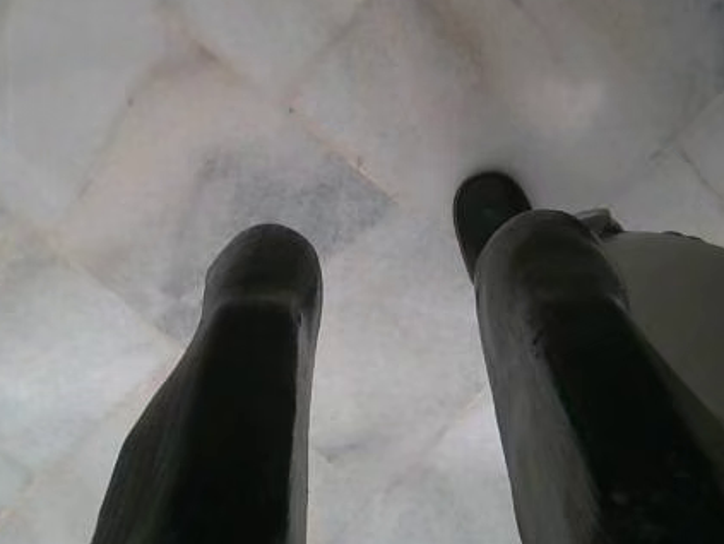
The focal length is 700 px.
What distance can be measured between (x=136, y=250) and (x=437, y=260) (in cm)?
27.4

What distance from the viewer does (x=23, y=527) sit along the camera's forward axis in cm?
71.5

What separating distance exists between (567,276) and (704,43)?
573mm

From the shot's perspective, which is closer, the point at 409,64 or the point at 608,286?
the point at 608,286

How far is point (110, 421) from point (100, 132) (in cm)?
27.8

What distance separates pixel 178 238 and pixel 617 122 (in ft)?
1.29

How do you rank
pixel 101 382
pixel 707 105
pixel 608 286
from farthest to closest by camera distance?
pixel 101 382 → pixel 707 105 → pixel 608 286

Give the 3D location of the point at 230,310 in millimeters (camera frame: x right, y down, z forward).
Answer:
(-15, 4, 78)

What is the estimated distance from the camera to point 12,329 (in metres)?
0.67

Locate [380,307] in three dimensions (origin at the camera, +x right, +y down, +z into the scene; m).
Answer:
(0.016, 0.031, 0.629)

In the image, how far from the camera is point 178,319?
0.65 metres

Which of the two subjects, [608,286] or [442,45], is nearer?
[608,286]

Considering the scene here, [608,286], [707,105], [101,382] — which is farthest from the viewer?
[101,382]

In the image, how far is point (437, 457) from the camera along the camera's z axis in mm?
660

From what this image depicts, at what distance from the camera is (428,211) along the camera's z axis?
0.60 metres

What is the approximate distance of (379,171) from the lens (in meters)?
0.60

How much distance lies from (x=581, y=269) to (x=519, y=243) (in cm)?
1.1

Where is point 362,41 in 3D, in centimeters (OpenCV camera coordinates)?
(0.0, -19.4, 57.7)

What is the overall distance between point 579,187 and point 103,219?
0.42 m

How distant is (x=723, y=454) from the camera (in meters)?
0.06

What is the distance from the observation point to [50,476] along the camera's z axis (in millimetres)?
699

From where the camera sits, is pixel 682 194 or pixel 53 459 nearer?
pixel 682 194

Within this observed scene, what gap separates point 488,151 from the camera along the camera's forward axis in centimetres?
58.9
